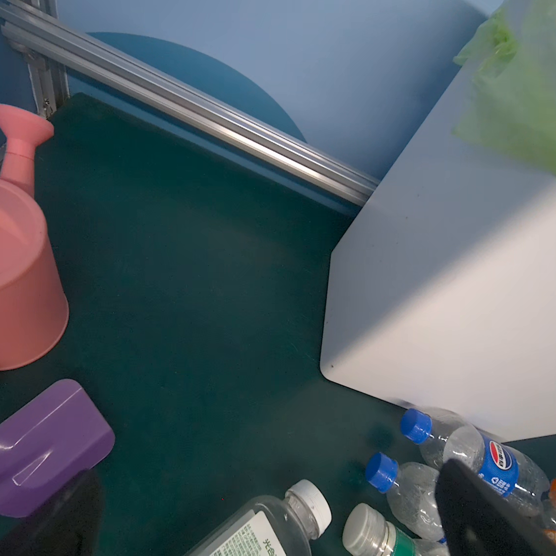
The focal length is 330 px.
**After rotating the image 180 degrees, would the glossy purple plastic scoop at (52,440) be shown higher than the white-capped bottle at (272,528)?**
no

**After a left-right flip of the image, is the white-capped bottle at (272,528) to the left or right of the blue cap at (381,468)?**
right

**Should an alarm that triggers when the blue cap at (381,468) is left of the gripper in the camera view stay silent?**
yes

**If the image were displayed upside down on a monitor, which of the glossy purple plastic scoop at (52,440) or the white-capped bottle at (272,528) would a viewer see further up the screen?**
the white-capped bottle

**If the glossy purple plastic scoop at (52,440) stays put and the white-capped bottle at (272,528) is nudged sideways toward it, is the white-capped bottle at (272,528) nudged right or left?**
left

